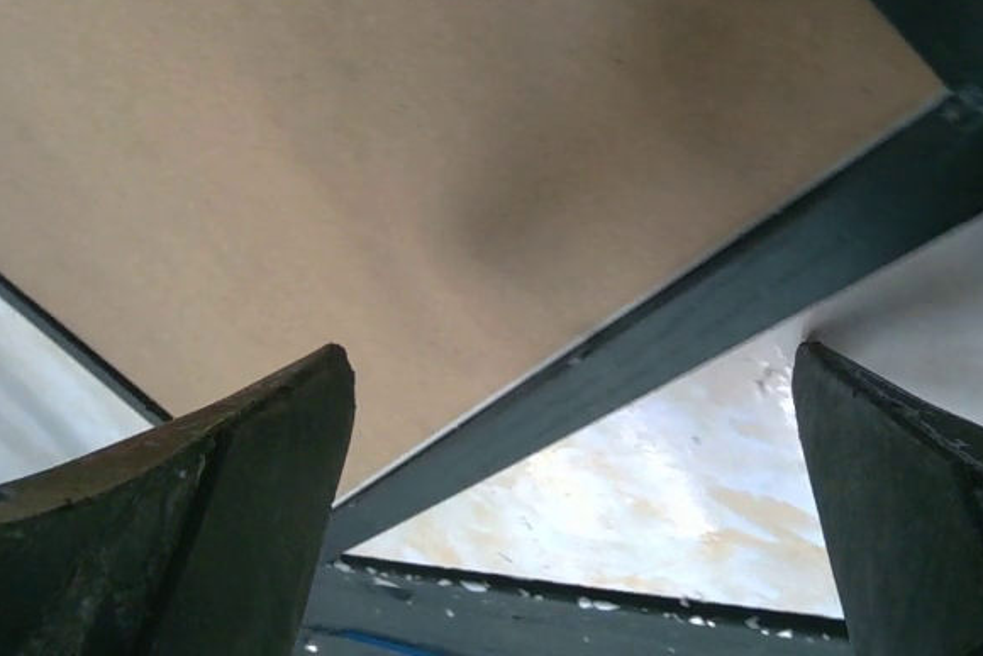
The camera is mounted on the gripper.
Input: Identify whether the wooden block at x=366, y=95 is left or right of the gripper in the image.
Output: left
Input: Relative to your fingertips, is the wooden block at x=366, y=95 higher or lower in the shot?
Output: higher
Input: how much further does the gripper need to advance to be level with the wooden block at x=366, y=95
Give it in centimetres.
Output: 4.8 cm
